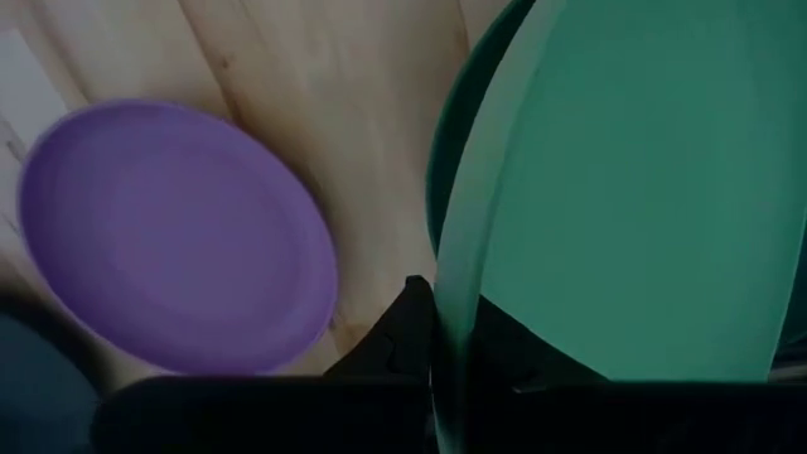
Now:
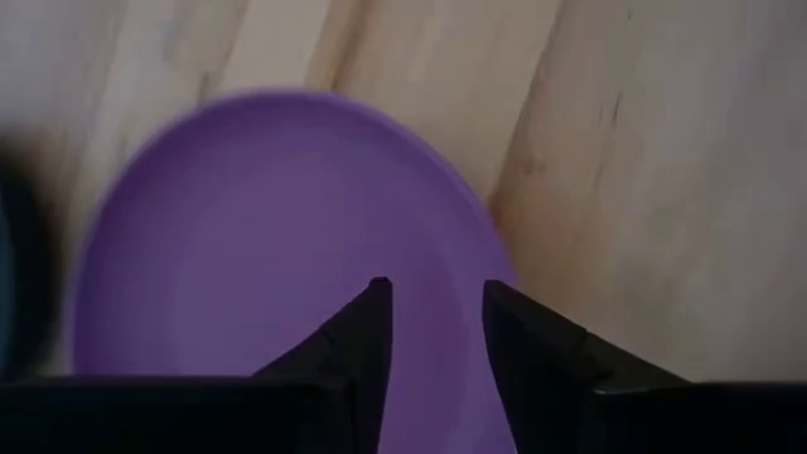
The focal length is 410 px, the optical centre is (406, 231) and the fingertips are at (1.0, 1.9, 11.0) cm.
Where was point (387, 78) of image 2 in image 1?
[108, 66]
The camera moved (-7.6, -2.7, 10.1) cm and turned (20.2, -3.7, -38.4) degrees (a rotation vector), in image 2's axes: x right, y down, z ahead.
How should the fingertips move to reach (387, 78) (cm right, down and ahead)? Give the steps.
Match in image 1: (108, 66)
Lens distortion: small
With the camera's turn undone = (108, 66) rotated by (-20.2, 3.7, 38.4) degrees = (276, 97)
Shift in x = 276 - 387 = -111 px
Pixels from centre = 276 - 406 = -130 px
Depth = (focal length * move right - pixels from centre * move ahead) / shift = (410 * (-7.6) - (-130) * 10.1) / (-111) = (-3116 - (-1313)) / (-111) = -1803 / (-111) = 16.2 cm
Right of the camera = (x - centre x) * depth / focal length = (387 - 406) * 16.2 / 410 = -0.8 cm
Down from the camera = (y - centre y) * depth / focal length = (78 - 231) * 16.2 / 410 = -6.0 cm
Offset = (right, down, depth) - fingertips = (-0.8, -6.0, 16.2) - (1.0, 1.9, 11.0) = (-1.8, -7.9, 5.2) cm
Between the fingers? no
